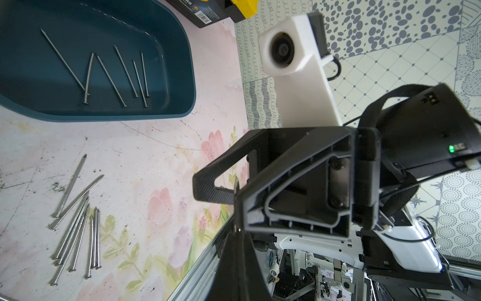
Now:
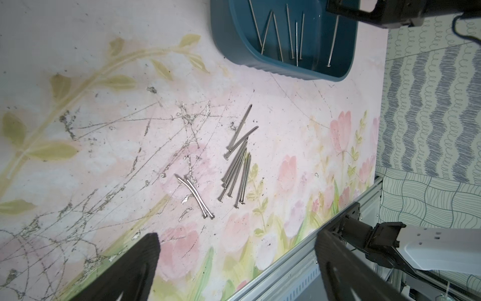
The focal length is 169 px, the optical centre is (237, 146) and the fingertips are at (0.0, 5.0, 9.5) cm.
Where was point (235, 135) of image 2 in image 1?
[64, 196]
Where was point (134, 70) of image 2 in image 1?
out of view
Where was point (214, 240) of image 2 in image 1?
out of view
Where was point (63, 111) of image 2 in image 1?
out of view
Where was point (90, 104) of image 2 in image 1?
out of view
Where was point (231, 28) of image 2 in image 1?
out of view
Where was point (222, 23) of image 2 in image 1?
out of view
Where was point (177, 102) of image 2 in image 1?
out of view
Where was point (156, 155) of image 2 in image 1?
out of view
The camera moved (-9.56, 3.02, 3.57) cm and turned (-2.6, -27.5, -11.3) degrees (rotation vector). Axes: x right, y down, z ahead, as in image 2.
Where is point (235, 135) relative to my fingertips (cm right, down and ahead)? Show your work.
Match in image 1: (64, 196)
Lens distortion: small
Without the rotation = (64, 196) rotated by (2.6, 27.5, 11.3) degrees = (178, 157)
Disparity in x = 178 − 235 = -57 px
Pixels from centre = 178 − 237 = -59 px
Depth = (focal length × move right − pixels from centre × move ahead) ÷ disparity = (169 × (-9.56) − (-59) × 3.57) ÷ (-57) = (-1615.64 − (-210.63)) ÷ (-57) = -1405.01 ÷ (-57) = 24.6 cm
Right of the camera = (x − centre x) × depth ÷ focal length = (235 − 237) × 24.6 ÷ 169 = -0.3 cm
Down from the camera = (y − centre y) × depth ÷ focal length = (135 − 146) × 24.6 ÷ 169 = -1.6 cm
From the fingertips = (right, down, depth) − fingertips = (-0.3, -1.6, 24.6) − (0.0, 5.0, 9.5) = (-0.3, -6.6, 15.1) cm
Is that point where the fingertips would close? no
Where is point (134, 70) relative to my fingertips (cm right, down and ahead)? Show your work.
Match in image 1: out of view, so can't triangulate
Estimated depth ≈ 17.2 cm
Right of the camera ≈ -10.5 cm
Down from the camera ≈ -7.3 cm
From the fingertips = (right, down, depth) − fingertips = (-10.5, -7.3, 17.2) − (0.0, 5.0, 9.5) = (-10.5, -12.3, 7.7) cm
Is that point where the fingertips would close? no
